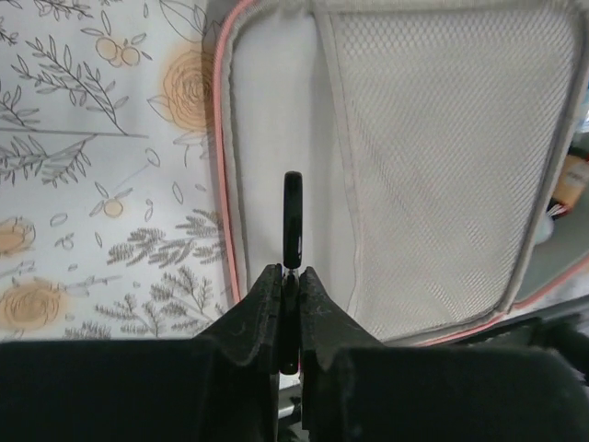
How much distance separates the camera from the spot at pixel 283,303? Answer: Somewhere near 111 mm.
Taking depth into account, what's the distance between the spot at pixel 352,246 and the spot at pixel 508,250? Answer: 129 mm or so.
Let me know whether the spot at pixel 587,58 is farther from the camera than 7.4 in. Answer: Yes
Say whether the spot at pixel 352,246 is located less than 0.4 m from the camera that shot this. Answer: Yes
